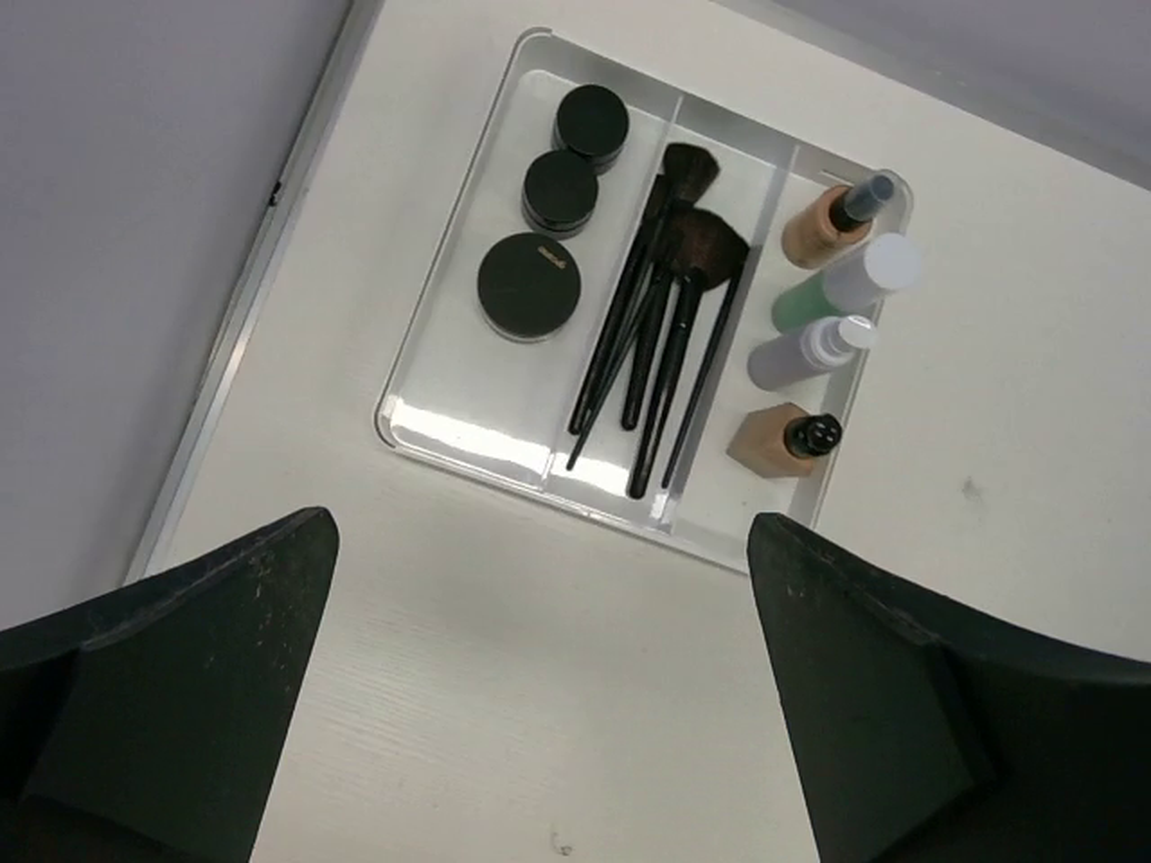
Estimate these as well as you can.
Poking the tan bottle near 837,220 so it moves toward the image's vertical centre line: right or left side? Answer: right
Split the photo with one vertical cut so the small round jar near 594,121 and the tan bottle near 837,220 land in different parts: is the tan bottle near 837,220 in the left or right part? Answer: right
